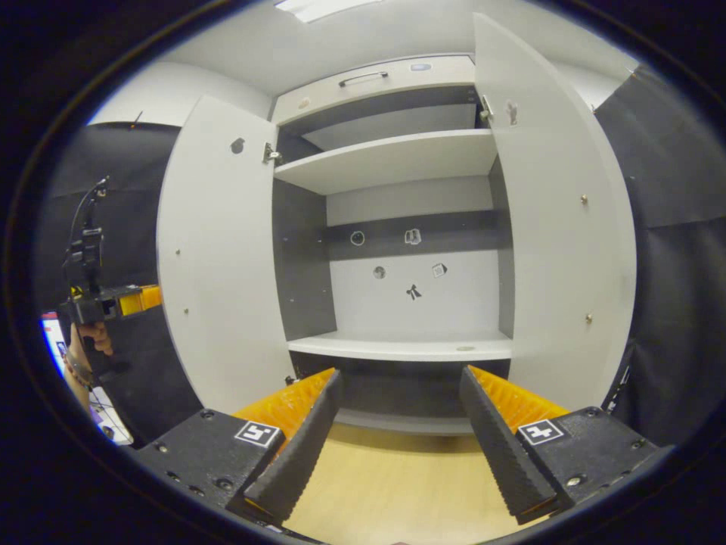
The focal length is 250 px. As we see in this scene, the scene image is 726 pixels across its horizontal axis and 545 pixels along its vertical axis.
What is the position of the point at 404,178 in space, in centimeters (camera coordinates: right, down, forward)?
(10.3, -28.0, 58.4)

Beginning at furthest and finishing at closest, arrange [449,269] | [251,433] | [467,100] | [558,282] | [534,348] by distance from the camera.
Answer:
[449,269] > [467,100] > [534,348] > [558,282] > [251,433]

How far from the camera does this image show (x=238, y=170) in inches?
16.79

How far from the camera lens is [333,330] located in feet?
2.503

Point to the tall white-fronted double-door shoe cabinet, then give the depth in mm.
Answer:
(409, 227), 667 mm

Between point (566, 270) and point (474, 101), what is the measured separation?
0.490m

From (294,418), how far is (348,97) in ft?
1.990

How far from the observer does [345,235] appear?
0.736m

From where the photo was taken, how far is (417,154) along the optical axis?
1.422ft

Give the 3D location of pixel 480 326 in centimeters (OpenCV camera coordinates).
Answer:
(33.0, 17.5, 61.5)

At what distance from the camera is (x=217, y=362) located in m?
0.385

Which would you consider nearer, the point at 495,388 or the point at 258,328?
the point at 495,388

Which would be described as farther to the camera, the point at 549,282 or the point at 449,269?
the point at 449,269

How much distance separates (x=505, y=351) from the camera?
0.350m

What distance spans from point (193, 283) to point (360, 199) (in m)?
0.528

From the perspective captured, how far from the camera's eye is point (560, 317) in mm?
165

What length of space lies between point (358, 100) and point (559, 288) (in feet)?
1.777

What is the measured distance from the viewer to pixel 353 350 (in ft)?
1.577

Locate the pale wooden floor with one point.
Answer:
[402, 477]
